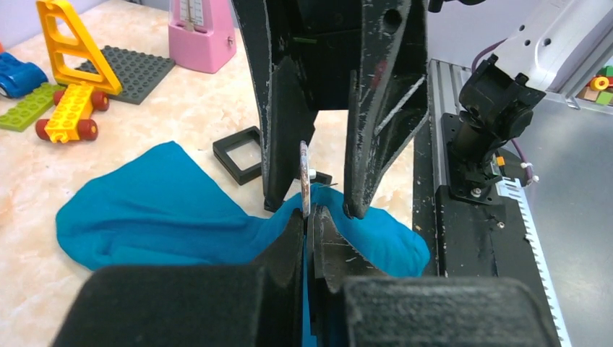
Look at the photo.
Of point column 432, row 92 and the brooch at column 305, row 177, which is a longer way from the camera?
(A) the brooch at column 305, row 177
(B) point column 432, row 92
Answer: B
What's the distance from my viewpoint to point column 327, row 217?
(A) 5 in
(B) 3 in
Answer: A
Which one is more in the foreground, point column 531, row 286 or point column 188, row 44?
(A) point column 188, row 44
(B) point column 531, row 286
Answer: B
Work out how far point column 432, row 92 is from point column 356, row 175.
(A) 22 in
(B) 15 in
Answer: A
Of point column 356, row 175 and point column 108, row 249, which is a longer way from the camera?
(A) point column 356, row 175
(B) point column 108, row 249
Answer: B
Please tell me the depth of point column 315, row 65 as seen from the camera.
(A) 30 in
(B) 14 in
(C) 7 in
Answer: C
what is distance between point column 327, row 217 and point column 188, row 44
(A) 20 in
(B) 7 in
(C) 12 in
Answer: A
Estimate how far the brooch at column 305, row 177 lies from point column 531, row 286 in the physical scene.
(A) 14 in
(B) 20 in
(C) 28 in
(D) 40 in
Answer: A
